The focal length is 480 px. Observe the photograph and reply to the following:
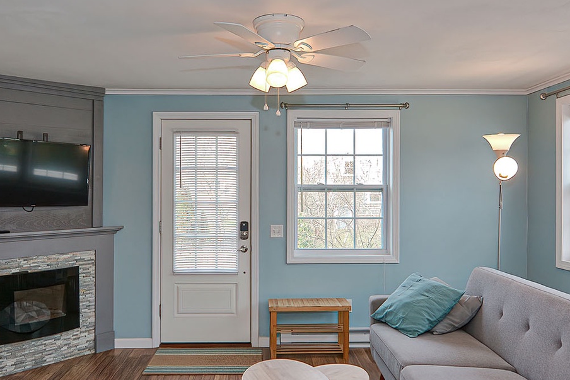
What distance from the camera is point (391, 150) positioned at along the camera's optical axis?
4.48 m

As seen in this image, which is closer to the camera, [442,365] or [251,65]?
[442,365]

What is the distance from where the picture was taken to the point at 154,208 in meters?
4.36

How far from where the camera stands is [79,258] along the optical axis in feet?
13.4

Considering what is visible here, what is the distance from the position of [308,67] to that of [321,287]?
198 cm

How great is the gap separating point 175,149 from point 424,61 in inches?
89.3

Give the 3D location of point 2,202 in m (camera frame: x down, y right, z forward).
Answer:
(0.10, -2.21, 3.68)

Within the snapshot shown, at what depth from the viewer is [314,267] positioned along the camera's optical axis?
4402 mm

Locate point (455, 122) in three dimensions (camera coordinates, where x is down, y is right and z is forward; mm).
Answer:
(-621, 1563, 4473)

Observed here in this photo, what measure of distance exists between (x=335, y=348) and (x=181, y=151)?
224 centimetres

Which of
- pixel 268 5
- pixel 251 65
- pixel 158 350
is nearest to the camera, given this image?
pixel 268 5

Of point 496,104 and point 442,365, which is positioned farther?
point 496,104

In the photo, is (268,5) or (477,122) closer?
(268,5)

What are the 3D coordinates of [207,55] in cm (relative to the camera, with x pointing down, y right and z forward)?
(-70, -41, 249)

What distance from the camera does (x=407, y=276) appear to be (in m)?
4.40

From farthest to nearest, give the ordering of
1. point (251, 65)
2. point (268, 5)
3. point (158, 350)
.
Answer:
point (158, 350) > point (251, 65) > point (268, 5)

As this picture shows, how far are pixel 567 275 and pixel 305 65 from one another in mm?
2671

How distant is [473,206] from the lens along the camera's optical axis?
447cm

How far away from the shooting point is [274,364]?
101 inches

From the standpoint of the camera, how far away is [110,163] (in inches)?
171

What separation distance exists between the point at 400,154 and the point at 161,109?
2217 mm

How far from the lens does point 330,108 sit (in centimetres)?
439

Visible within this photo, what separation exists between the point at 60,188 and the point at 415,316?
297 centimetres
